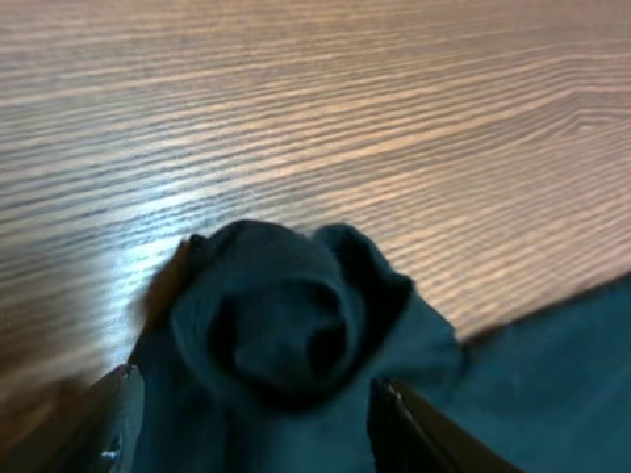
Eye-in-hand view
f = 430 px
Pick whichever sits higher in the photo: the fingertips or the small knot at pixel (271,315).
In the photo, the small knot at pixel (271,315) appears higher than the fingertips.
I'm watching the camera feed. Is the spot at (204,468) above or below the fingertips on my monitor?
The spot at (204,468) appears below the fingertips in the frame.
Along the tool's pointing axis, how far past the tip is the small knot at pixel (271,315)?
The small knot at pixel (271,315) is 5.0 cm ahead.
